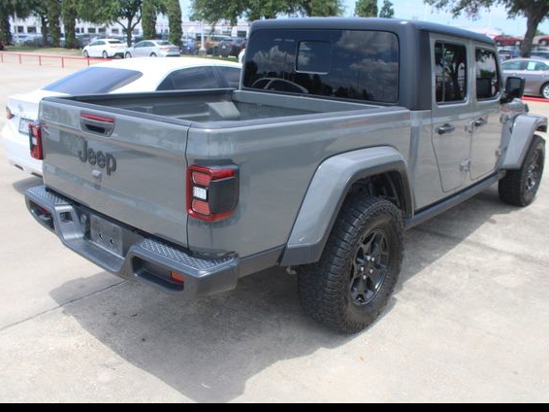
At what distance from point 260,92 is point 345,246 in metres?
1.94

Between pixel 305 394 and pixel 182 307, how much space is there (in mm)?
1240

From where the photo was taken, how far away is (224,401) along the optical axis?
2752 mm

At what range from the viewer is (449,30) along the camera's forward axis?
4.00 m

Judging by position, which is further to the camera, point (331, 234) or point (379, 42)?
point (379, 42)

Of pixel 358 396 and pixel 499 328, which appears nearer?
pixel 358 396

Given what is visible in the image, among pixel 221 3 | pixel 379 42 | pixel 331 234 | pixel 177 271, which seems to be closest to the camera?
pixel 177 271

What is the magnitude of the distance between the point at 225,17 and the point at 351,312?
130 ft

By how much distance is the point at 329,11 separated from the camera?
44347mm

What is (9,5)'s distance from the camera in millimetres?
53458

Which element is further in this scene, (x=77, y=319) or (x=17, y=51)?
(x=17, y=51)

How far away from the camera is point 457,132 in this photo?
420 centimetres

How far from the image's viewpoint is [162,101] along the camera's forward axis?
4283mm

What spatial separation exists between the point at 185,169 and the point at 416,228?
347 cm

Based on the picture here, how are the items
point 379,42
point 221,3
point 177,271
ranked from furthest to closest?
point 221,3 → point 379,42 → point 177,271

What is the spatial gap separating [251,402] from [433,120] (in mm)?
2335

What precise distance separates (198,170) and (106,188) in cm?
84

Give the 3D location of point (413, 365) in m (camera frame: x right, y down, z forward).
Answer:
(0.81, 0.93, 3.07)

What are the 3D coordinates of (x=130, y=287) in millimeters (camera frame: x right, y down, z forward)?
(-1088, 611, 3973)

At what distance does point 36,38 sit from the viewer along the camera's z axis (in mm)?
61103

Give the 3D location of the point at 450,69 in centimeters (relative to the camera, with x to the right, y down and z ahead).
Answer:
(139, -108, 411)

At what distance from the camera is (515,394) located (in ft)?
9.32

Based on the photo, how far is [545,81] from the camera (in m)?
18.2
